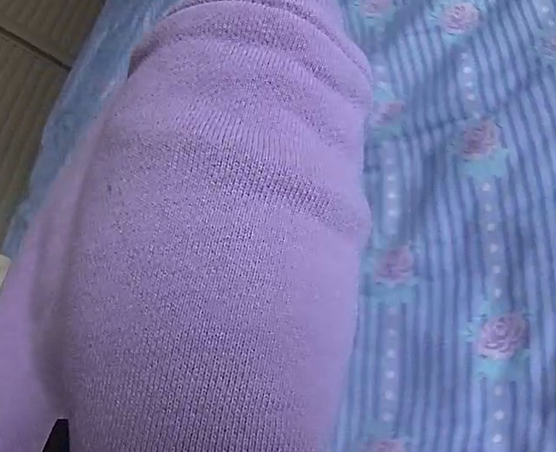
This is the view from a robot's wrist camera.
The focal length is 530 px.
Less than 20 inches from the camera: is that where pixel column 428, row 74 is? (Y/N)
Y

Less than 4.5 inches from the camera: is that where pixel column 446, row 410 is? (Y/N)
N

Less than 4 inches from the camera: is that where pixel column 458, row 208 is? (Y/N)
N

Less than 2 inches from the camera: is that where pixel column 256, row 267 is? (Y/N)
N

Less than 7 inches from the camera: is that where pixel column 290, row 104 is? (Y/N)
Y

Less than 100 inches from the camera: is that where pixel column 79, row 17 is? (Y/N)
Y

